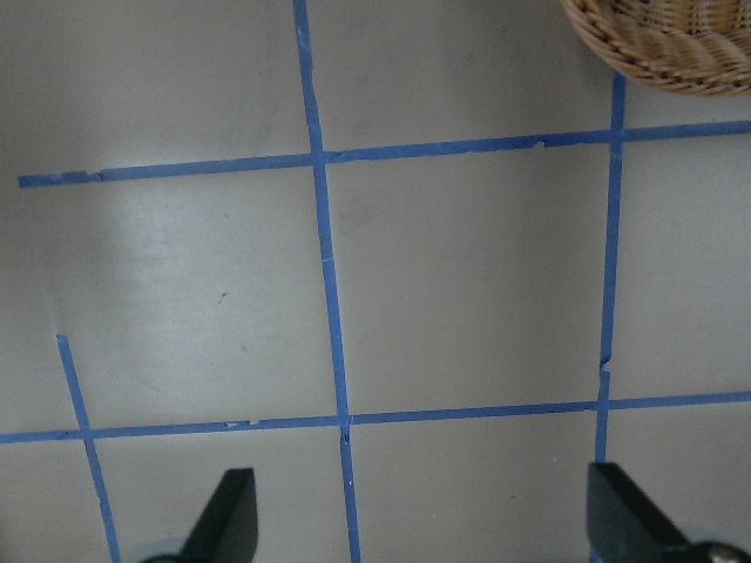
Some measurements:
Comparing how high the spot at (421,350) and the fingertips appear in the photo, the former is higher.
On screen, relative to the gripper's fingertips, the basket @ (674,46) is higher.
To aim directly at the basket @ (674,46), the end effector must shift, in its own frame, up.
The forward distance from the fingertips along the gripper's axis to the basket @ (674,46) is 239 mm.
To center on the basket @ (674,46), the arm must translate right.
